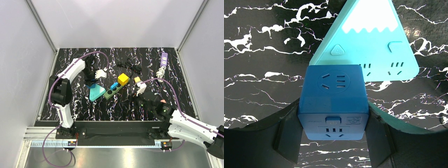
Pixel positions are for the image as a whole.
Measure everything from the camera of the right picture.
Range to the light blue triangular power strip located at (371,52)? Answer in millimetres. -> The distance between the lens and the light blue triangular power strip located at (371,52) is 160 mm.
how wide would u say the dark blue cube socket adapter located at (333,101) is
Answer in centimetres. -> A grasp on the dark blue cube socket adapter located at (333,101) requires a jaw opening of about 5.9 cm.
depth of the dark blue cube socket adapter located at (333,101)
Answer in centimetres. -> Looking through the camera, the dark blue cube socket adapter located at (333,101) is about 11.6 cm away.
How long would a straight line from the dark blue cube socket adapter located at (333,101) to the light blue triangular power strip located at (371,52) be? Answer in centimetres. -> The distance separating the dark blue cube socket adapter located at (333,101) and the light blue triangular power strip located at (371,52) is roughly 8.1 cm.
